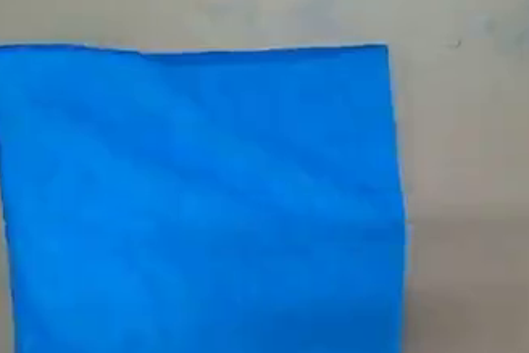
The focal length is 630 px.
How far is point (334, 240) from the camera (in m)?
0.60
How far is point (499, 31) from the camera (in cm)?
56.5
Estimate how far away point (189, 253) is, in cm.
60.3
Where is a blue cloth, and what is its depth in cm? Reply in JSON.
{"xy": [205, 208], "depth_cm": 59.3}
